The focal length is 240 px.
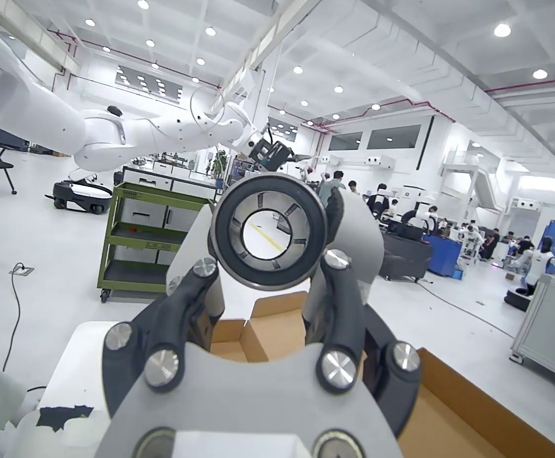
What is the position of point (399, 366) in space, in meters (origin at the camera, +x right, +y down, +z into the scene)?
(0.035, 0.040, 0.072)

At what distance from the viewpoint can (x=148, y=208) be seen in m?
1.687

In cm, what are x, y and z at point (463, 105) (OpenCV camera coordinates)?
(379.5, -248.9, 457.6)

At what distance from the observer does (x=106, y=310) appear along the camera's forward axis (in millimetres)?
1390

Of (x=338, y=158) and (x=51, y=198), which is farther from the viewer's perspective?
(x=338, y=158)

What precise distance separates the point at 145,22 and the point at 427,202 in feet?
22.671

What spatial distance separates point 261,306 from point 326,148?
724.9 centimetres

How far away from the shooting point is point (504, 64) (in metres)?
3.752

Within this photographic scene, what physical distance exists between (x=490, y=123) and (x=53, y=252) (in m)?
7.538

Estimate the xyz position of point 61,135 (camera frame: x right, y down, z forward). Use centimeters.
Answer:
(-38.1, -16.3, 36.2)

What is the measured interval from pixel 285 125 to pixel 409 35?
400.9 cm

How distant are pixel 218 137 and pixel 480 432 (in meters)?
0.697

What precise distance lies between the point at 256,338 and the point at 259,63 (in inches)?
231.32

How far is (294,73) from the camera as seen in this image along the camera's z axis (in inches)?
215.04

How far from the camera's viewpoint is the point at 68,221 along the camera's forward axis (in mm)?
2313

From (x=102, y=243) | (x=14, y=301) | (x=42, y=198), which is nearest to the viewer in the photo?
(x=14, y=301)

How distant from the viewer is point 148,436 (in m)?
0.049

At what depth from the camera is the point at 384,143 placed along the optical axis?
659.2 cm

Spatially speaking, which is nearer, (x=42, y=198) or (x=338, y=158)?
(x=42, y=198)

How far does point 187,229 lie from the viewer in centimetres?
182.0

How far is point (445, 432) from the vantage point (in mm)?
337

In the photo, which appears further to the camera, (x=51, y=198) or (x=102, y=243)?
(x=51, y=198)

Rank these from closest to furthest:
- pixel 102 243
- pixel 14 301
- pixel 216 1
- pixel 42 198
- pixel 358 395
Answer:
pixel 358 395
pixel 14 301
pixel 102 243
pixel 42 198
pixel 216 1
